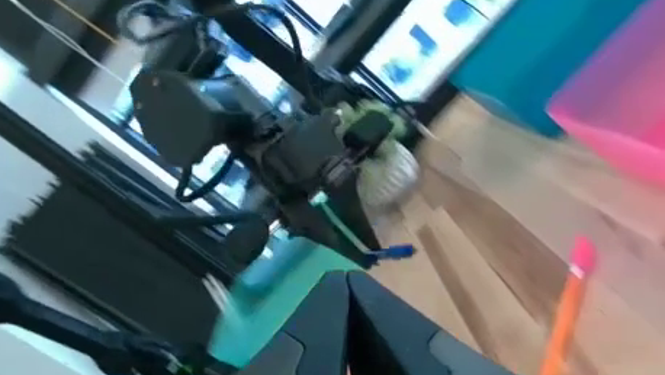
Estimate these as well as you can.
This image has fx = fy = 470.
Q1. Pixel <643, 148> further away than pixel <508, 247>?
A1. No

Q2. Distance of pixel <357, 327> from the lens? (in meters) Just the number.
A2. 0.086

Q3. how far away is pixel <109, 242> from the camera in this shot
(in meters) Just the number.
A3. 2.782

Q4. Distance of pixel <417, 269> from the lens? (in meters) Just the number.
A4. 0.499

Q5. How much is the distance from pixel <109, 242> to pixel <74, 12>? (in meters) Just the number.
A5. 1.546

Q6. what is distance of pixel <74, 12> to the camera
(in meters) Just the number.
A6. 3.049

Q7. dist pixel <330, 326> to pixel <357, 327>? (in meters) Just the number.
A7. 0.013

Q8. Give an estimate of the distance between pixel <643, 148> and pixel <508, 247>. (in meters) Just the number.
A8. 0.162

